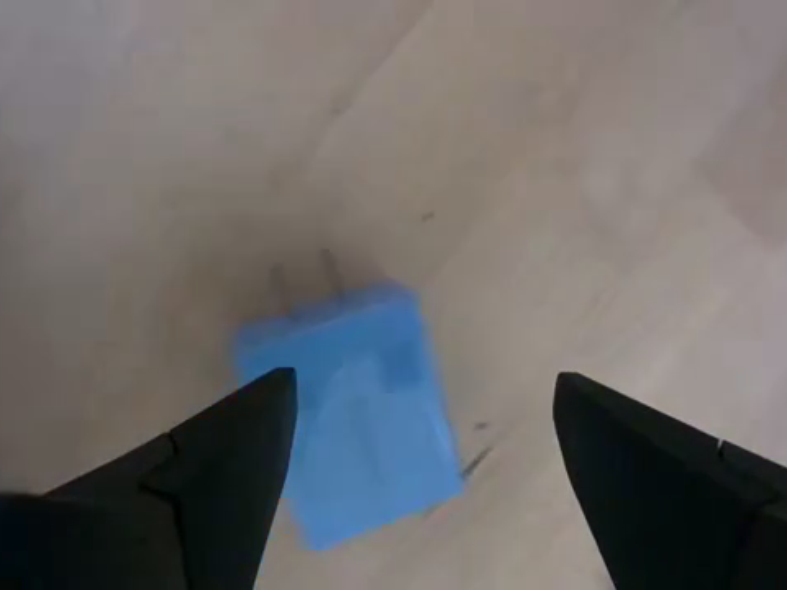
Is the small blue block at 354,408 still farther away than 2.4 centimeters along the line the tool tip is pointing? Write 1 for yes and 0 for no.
0

